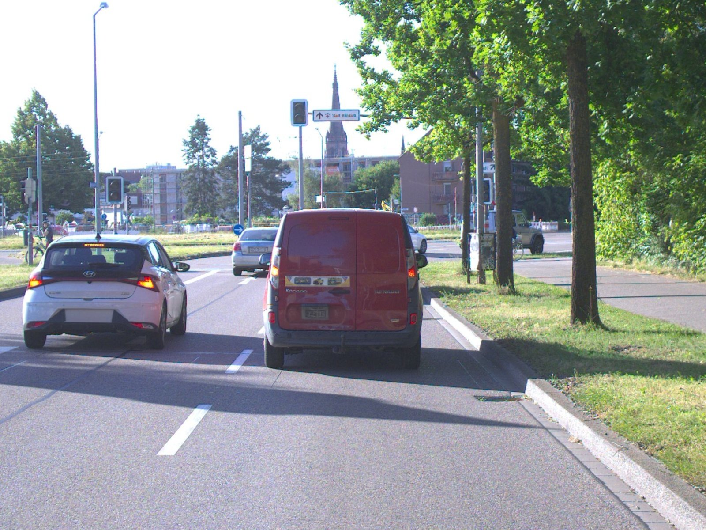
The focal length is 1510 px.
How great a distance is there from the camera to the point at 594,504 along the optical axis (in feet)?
28.8

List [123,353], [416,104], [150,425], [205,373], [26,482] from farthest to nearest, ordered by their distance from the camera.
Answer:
[416,104]
[123,353]
[205,373]
[150,425]
[26,482]

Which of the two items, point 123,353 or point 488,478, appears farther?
point 123,353

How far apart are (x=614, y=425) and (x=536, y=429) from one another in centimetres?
102

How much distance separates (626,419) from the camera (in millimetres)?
10945

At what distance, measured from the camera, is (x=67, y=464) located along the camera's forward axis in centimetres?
1015

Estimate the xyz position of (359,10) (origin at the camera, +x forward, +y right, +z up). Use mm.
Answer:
(30926, 141, 5165)

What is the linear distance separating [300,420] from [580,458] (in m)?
2.78

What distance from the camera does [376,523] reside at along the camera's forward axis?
26.6 feet

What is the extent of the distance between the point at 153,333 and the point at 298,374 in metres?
2.46

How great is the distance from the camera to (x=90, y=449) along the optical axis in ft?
35.2

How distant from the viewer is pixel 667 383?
13.7 metres

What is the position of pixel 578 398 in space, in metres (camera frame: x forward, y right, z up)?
(12.94, 1.93, -1.13)

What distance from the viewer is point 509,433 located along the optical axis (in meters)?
11.7

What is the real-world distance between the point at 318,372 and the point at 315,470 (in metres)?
6.80

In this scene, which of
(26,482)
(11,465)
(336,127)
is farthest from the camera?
(336,127)

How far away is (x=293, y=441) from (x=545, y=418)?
2.60 meters

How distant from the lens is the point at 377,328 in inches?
625

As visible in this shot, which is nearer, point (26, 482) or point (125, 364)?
point (26, 482)

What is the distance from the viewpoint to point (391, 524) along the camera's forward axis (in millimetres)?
8113

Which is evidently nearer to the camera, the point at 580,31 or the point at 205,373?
the point at 205,373

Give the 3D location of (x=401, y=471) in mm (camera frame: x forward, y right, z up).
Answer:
(9879, 320, -1336)

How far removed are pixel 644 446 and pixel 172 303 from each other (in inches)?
390
